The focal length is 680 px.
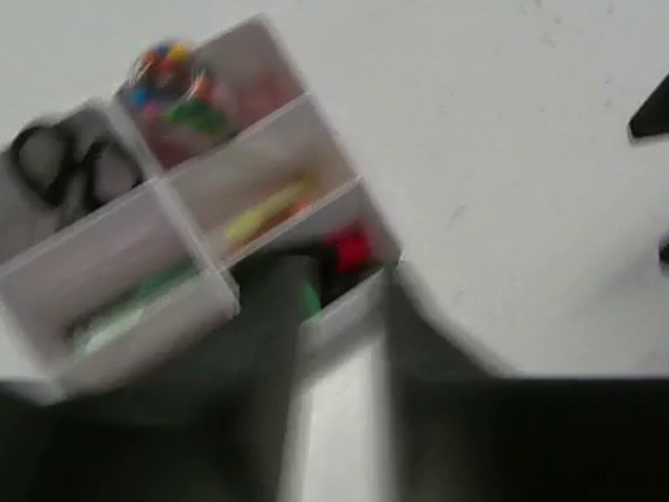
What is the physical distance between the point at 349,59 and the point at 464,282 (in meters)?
0.191

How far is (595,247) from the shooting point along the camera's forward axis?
449 millimetres

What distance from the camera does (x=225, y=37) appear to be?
365mm

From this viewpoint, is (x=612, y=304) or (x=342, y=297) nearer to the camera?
(x=342, y=297)

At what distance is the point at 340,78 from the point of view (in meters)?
0.498

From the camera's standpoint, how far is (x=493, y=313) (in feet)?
1.426

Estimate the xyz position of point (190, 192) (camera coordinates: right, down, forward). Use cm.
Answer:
(-8.0, -3.3, 37.8)

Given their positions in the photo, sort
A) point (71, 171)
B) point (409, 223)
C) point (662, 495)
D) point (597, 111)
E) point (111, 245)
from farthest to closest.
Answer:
1. point (597, 111)
2. point (409, 223)
3. point (111, 245)
4. point (71, 171)
5. point (662, 495)

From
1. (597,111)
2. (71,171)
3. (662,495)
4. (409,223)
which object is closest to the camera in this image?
(662,495)

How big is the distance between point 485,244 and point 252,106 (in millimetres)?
177

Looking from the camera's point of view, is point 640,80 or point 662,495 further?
point 640,80

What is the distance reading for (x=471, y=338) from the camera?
9.6 cm

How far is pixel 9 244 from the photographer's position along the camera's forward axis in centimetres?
39.3

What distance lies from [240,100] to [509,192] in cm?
19.6

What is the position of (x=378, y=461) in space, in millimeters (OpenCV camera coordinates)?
(26, 122, 405)

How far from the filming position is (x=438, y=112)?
0.486 m

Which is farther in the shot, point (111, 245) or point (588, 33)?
point (588, 33)

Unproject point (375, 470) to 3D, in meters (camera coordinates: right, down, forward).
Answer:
(0.024, 0.127, 0.404)

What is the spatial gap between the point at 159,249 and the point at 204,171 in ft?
0.237

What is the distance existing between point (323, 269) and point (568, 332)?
0.536 feet

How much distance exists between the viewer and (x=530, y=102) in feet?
1.603

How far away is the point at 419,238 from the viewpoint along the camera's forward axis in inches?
17.81

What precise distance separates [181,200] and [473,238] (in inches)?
7.61
